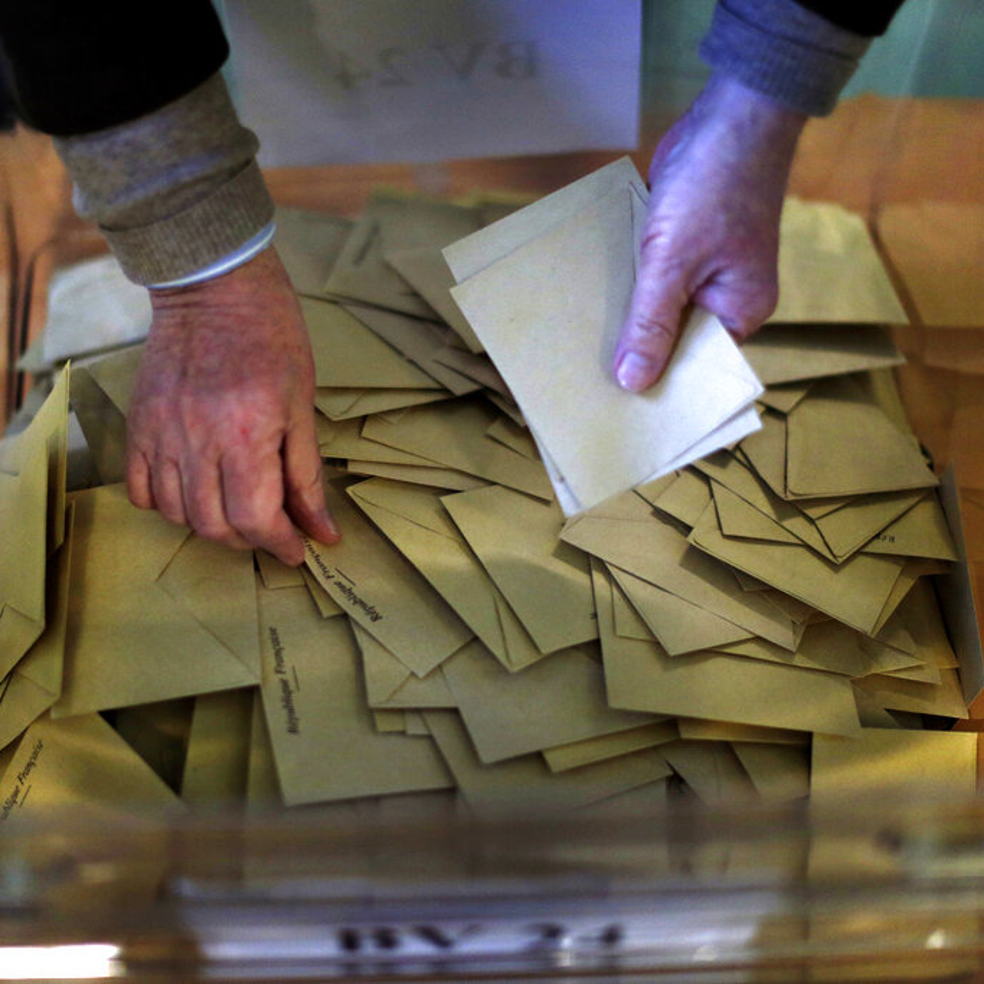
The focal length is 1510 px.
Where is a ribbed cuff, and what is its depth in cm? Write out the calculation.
Location: (172, 185)
Opposite edges: (77, 208), (255, 164)
Size in pixels = √((255 − 77)² + (208 − 164)²) = 183 px
Real size ≈ 8.5 cm
Depth = focal length × real size / size in pixels = 1510 × 8.5 / 183 = 70.1 cm
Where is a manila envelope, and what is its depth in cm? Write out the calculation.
Location: (575, 355)
Opposite edges: (513, 251), (685, 464)
Size in pixels = √((685 − 513)² + (464 − 251)²) = 274 px
Real size ≈ 12.5 cm
Depth = focal length × real size / size in pixels = 1510 × 12.5 / 274 = 68.9 cm
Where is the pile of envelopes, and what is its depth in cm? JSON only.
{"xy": [487, 545], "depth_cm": 77.9}
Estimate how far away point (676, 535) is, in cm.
80.1
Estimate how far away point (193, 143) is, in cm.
69.1
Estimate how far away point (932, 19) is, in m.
0.946
